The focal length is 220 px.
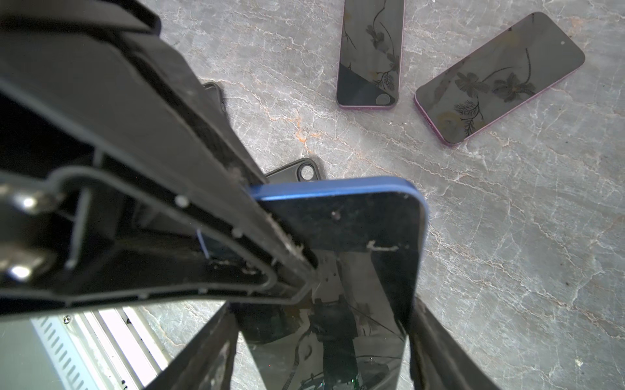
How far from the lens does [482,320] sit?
0.209 m

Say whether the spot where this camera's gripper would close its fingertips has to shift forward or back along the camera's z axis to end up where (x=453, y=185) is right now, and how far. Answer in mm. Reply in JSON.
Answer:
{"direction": "forward", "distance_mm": 135}

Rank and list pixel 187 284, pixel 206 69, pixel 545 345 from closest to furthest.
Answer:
pixel 187 284 < pixel 545 345 < pixel 206 69

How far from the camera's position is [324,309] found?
0.087 m

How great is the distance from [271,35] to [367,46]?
13.0cm

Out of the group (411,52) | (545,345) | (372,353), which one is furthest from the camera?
(411,52)

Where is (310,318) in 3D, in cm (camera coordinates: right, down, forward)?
(-0.4, 4.9, 8.8)

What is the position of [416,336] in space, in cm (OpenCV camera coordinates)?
(3.4, 5.0, 7.9)

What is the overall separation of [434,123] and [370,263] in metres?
0.205

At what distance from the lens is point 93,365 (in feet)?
0.921

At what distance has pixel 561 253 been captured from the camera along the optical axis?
0.204 m

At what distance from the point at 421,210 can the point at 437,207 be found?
0.183 metres

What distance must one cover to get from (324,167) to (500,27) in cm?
23.7

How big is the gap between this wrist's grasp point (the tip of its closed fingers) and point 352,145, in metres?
0.190

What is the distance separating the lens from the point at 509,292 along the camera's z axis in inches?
8.17

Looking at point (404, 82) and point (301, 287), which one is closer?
point (301, 287)

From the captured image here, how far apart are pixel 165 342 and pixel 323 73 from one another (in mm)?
363

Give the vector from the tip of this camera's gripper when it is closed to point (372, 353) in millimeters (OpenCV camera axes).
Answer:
(23, 17, 1)

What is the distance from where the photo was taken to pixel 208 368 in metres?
0.062

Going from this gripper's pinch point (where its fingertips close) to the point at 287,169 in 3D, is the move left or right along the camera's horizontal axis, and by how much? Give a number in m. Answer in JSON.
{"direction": "left", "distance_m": 0.038}

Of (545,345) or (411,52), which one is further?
(411,52)

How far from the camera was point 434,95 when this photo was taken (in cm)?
23.6

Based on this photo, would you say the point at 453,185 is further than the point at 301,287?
Yes

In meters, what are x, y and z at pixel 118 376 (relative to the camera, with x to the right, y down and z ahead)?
(-0.251, 0.220, 0.273)

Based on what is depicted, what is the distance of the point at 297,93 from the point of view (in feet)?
0.905

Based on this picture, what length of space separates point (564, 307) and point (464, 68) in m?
0.232

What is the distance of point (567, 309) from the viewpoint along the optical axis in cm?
19.7
